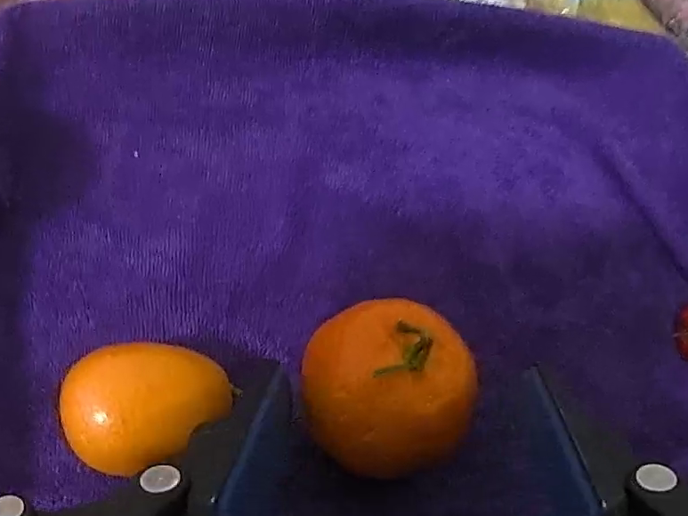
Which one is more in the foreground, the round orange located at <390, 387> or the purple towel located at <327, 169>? the round orange
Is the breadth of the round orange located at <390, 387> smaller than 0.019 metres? no
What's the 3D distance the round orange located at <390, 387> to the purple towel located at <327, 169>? around 0.100 metres
